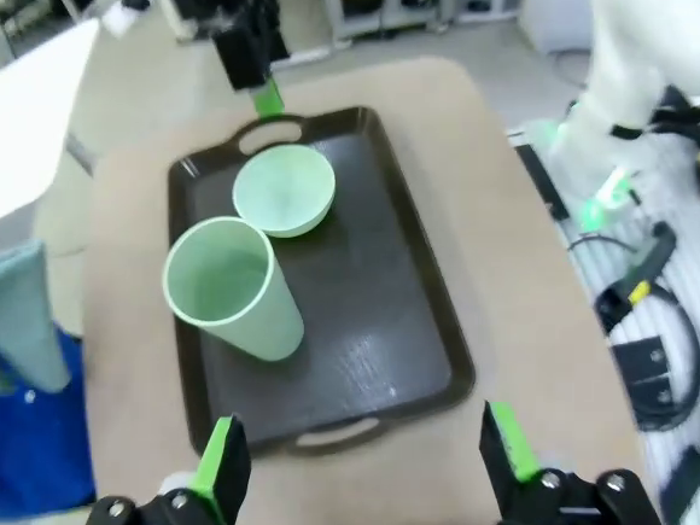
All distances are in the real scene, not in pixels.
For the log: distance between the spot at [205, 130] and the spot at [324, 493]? approx. 511 millimeters
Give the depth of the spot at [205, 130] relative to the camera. approx. 607 millimeters
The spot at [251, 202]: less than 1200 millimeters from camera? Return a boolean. true
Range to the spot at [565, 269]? approx. 459 millimeters
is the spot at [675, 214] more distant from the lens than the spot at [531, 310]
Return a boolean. true
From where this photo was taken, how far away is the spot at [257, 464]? approx. 399 millimeters
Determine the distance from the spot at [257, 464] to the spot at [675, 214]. approx. 775 millimeters
